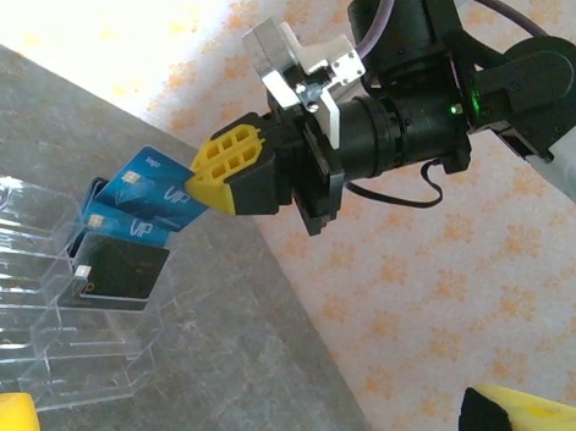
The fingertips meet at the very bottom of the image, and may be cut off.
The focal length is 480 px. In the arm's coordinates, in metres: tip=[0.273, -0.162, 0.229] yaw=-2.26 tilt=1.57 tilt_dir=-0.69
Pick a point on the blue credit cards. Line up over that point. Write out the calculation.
Blue credit cards: pixel (144, 195)
Going straight down, the gripper lands: below the image
Gap right in the image ≈ -0.011 m
Gap up in the image ≈ 0.243 m
Image right, in the arm's axes = (cos(yaw), sin(yaw)) = (cos(-2.26), sin(-2.26)) = (-0.636, -0.772)
Image up, in the arm's axes = (-sin(yaw), cos(yaw)) = (0.772, -0.636)
Move = gap right * image right + gap up * image up = -0.011 * (-0.636, -0.772) + 0.243 * (0.772, -0.636) = (0.195, -0.146) m
New position = tip + move = (0.273, -0.162) + (0.195, -0.146) = (0.468, -0.308) m
Distance to move = sqrt(0.195^2 + (-0.146)^2) = 0.244 m
Lined up to begin with (within 0.02 m)? 0.244 >= 0.02, so no
